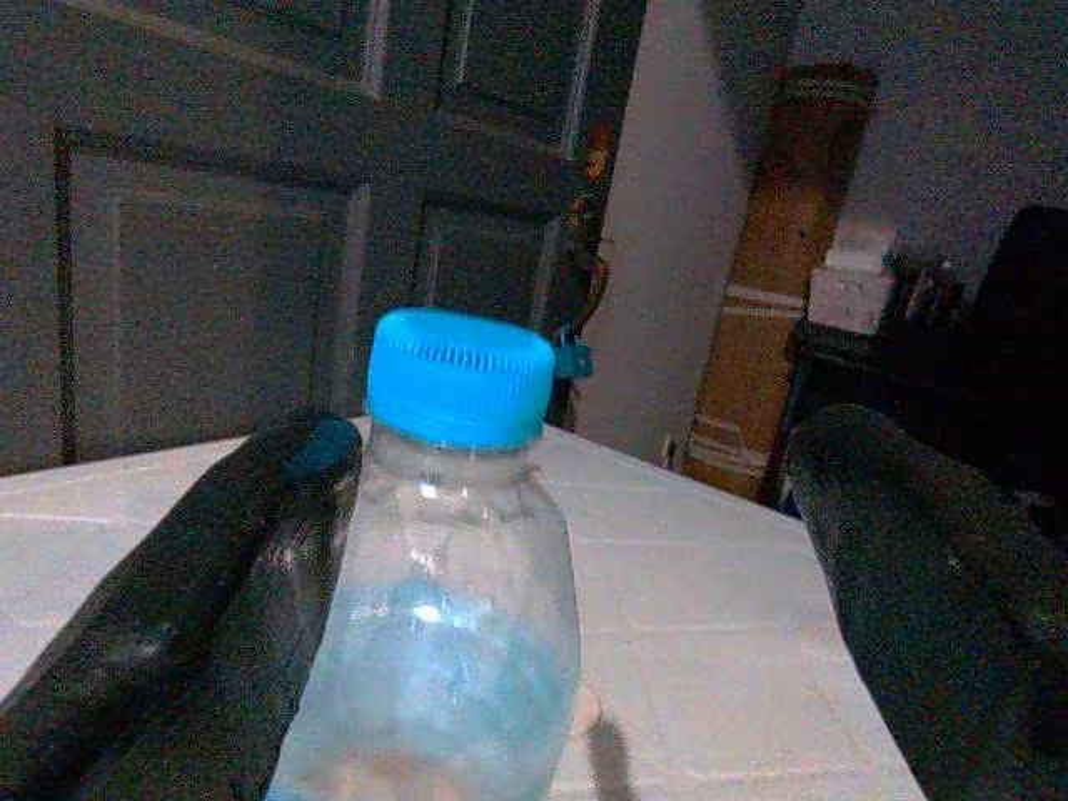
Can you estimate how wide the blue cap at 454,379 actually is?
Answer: 28 millimeters
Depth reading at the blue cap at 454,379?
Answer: 97 millimeters
